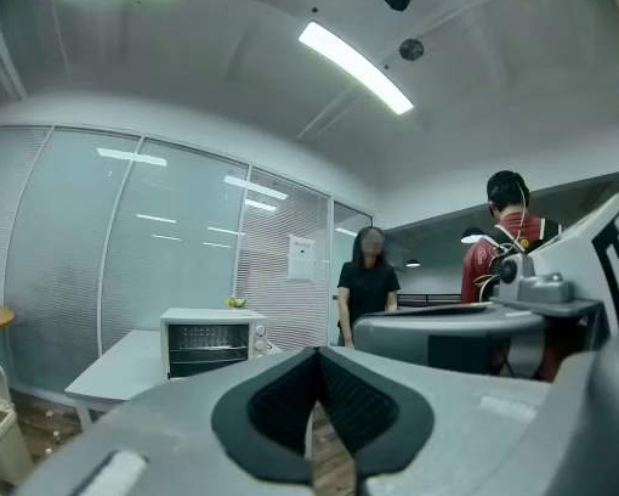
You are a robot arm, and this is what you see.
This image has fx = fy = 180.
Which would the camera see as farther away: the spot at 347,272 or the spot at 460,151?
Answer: spot at 460,151
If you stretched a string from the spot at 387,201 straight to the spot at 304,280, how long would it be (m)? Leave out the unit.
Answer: 1.93
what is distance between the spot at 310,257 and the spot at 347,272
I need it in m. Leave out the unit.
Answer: 0.76
